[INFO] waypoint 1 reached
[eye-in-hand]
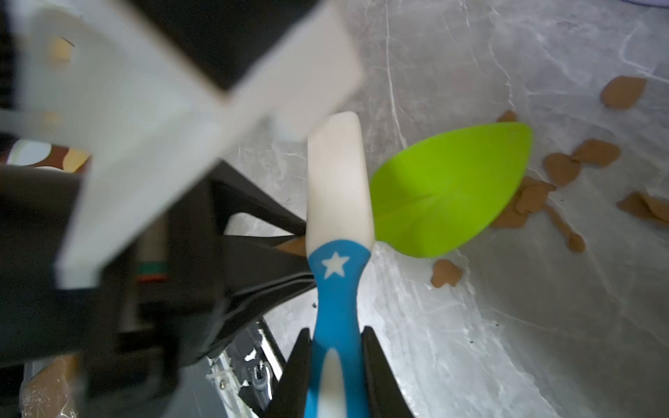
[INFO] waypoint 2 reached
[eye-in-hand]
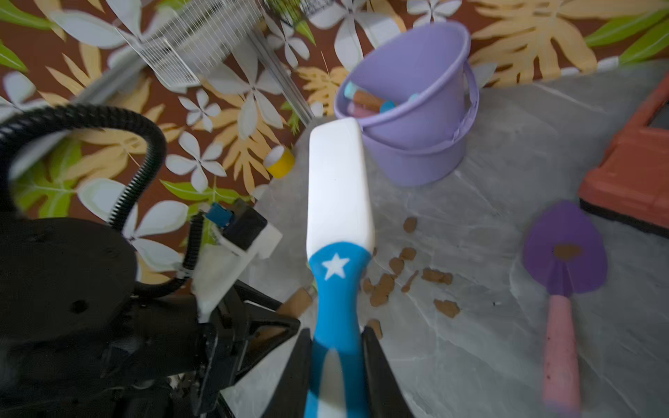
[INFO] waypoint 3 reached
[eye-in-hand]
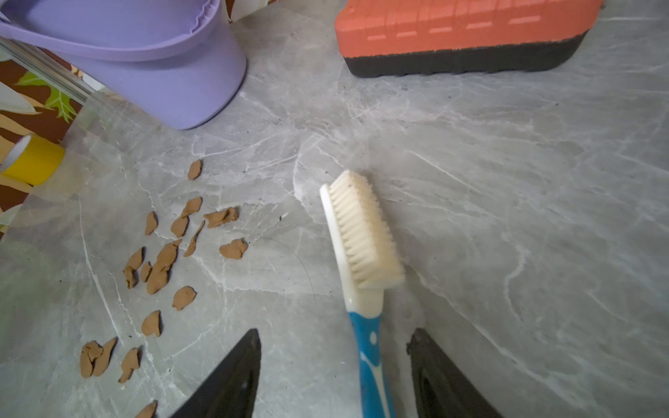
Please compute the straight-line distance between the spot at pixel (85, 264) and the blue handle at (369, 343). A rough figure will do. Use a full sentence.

The distance from the spot at pixel (85, 264) to the blue handle at (369, 343) is 39 cm.

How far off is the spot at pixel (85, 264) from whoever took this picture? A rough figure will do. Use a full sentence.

The spot at pixel (85, 264) sits 31 cm from the camera.

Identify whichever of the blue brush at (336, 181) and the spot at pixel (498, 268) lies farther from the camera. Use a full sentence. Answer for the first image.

Of the two, the blue brush at (336, 181) and the spot at pixel (498, 268), the farther is the spot at pixel (498, 268).

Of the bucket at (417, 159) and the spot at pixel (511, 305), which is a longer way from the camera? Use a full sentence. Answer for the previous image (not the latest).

As for the bucket at (417, 159) and the spot at pixel (511, 305), the farther away is the bucket at (417, 159).

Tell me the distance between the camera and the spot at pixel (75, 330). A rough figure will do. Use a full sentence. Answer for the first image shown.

The spot at pixel (75, 330) lies at roughly 7 cm from the camera.

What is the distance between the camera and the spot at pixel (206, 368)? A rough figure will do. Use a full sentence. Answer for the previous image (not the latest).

In camera coordinates, the spot at pixel (206, 368) has a depth of 17 cm.

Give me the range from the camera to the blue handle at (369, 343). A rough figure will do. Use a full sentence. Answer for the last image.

Along the camera's viewing axis, the blue handle at (369, 343) is 13 cm out.

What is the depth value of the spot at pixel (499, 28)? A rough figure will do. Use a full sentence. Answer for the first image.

Along the camera's viewing axis, the spot at pixel (499, 28) is 25 cm out.

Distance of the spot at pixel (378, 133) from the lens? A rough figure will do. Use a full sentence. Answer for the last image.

The camera's distance to the spot at pixel (378, 133) comes out to 22 cm.

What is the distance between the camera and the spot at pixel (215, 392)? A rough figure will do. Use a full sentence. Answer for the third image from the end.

The depth of the spot at pixel (215, 392) is 29 cm.

